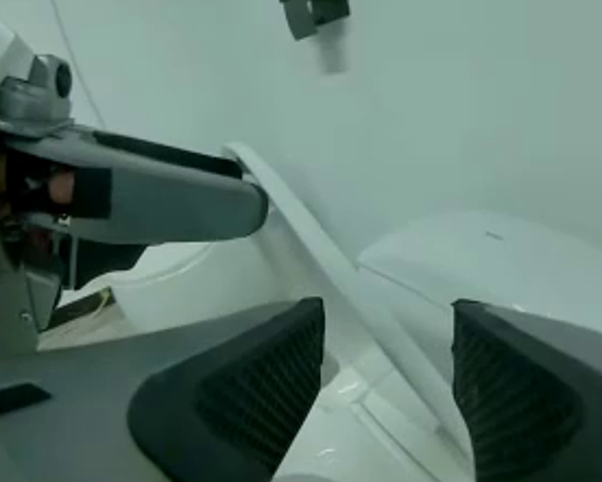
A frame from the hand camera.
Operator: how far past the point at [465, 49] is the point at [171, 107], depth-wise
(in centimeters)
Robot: 115.4
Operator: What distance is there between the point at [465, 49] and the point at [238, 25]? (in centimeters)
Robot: 117.3
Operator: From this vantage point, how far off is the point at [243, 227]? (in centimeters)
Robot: 14.7
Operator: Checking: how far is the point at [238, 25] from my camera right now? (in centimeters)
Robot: 126.8
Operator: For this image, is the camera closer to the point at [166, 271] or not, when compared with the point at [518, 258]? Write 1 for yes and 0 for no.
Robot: 0
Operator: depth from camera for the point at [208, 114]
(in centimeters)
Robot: 169.7
